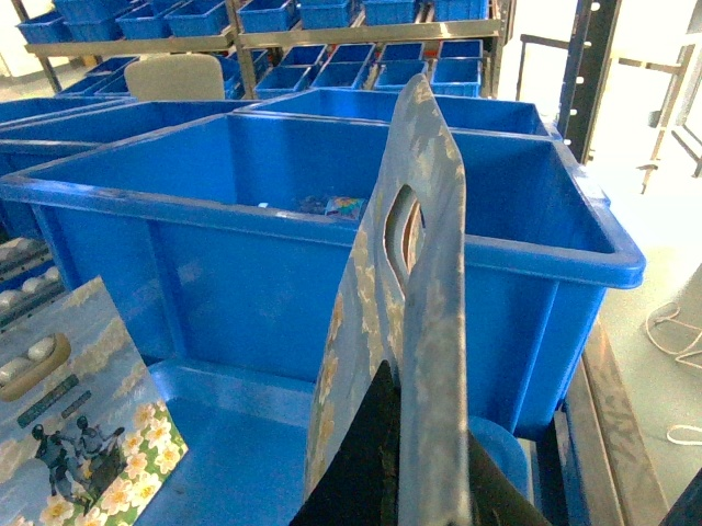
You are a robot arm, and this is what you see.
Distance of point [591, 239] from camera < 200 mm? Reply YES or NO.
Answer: NO
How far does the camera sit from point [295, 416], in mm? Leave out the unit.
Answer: 362
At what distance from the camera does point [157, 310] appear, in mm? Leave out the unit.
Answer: 373
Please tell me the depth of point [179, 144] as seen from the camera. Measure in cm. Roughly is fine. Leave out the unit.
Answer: 56
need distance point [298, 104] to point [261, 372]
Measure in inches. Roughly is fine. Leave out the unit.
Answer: 24
